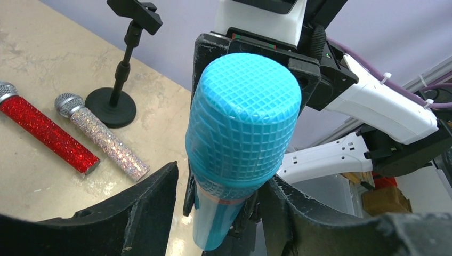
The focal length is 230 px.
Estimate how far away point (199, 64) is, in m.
0.149
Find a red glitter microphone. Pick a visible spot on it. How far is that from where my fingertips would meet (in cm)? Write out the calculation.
Where the fingertips would meet: at (217, 167), depth ≈ 14.8 cm
Red glitter microphone: at (25, 114), depth ≈ 40.4 cm
Forward = object depth - fingertip depth = 40.4 - 14.8 = 25.6 cm
Right of the fingertips ≈ -35.5 cm
Down from the fingertips ≈ -5.1 cm
Distance = √(forward² + right² + down²) = √(25.6² + (-35.5)² + (-5.1)²) = 44.1 cm
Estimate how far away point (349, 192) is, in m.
0.879
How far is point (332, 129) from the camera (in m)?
0.759
